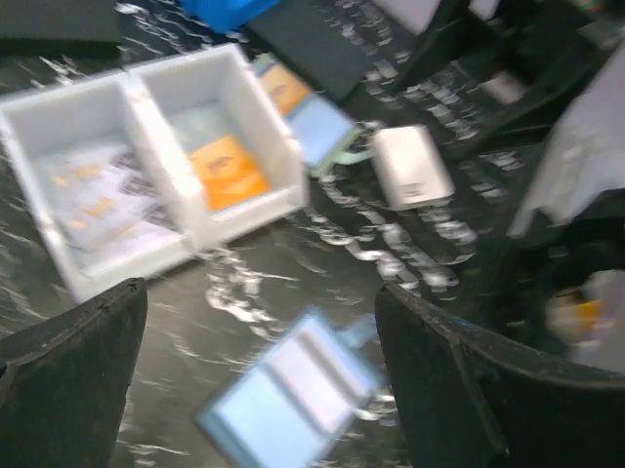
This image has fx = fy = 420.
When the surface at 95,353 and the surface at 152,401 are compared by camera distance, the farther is the surface at 152,401.
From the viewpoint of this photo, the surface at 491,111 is 667 mm away.
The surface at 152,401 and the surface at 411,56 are 375 mm apart.
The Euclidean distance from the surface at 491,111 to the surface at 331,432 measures 522 mm.
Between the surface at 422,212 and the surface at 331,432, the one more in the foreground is the surface at 331,432.
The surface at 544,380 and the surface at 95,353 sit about 95 mm from each other.
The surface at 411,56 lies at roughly 373 mm from the camera.
